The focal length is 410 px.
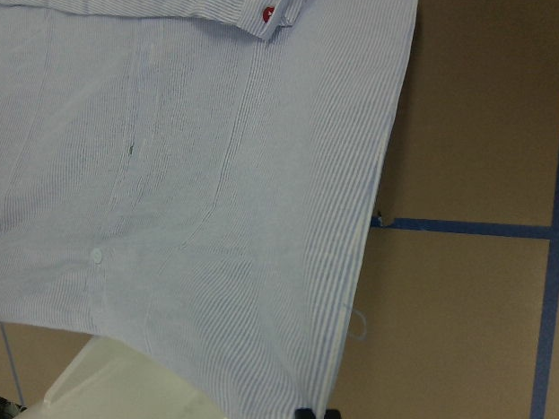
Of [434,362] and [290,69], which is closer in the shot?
[290,69]

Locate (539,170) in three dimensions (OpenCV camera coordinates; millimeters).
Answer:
(187, -28, 296)

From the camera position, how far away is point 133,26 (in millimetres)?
407

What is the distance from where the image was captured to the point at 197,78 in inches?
15.09

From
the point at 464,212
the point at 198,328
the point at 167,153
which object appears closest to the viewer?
the point at 198,328

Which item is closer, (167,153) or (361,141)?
(361,141)

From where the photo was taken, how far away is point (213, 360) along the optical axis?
235 mm

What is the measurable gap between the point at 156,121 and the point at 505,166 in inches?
12.16

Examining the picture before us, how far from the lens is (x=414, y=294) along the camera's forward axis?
0.361 m

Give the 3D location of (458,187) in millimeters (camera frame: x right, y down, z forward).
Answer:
(140, -17, 324)

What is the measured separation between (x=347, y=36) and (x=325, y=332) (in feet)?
0.726

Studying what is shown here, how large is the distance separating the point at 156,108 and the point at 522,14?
314 mm

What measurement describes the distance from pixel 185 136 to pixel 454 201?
244mm

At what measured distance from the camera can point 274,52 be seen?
13.51 inches

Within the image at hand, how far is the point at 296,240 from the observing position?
0.255 metres

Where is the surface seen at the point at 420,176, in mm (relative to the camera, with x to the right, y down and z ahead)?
(113, -27, 333)

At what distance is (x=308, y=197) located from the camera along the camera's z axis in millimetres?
267

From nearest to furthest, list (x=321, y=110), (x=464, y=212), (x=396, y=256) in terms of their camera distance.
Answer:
(x=321, y=110)
(x=464, y=212)
(x=396, y=256)

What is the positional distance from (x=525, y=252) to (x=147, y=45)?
0.378 m

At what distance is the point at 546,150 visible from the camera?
0.954 ft

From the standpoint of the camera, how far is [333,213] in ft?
0.810

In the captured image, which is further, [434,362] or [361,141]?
[434,362]

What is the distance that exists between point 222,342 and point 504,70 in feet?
0.866
